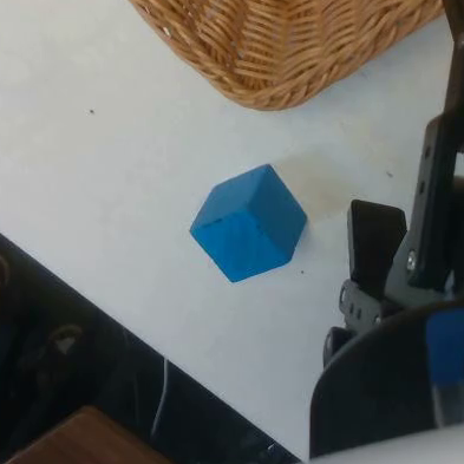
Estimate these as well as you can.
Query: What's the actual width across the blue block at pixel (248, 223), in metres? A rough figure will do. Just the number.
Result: 0.07
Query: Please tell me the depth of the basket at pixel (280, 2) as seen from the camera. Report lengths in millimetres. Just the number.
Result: 392
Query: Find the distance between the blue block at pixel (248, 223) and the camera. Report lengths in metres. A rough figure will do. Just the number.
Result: 0.44
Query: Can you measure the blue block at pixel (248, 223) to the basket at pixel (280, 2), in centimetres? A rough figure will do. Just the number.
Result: 13
